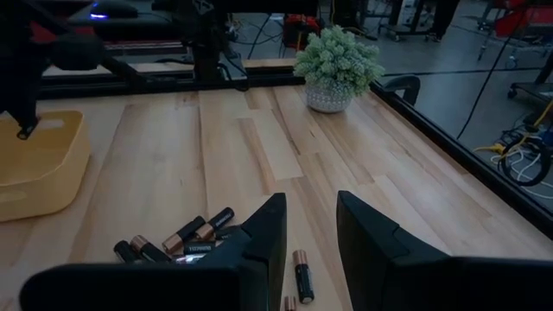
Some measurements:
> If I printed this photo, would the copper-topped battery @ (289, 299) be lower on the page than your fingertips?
yes
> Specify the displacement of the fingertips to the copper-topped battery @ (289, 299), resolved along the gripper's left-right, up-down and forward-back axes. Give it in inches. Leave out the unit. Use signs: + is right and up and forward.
-0.1, -6.0, 3.7
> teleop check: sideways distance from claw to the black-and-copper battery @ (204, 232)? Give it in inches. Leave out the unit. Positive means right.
-3.6
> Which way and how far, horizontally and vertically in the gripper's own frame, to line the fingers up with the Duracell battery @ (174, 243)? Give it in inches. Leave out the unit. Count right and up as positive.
-4.7, -5.0
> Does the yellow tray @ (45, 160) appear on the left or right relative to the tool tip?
left
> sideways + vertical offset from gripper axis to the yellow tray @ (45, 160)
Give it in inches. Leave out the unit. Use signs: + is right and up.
-13.1, -3.3
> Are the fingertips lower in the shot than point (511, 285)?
no
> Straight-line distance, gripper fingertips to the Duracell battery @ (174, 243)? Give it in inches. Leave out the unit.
8.9
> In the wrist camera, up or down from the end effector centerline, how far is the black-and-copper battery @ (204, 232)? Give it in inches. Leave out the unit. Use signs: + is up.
-4.9
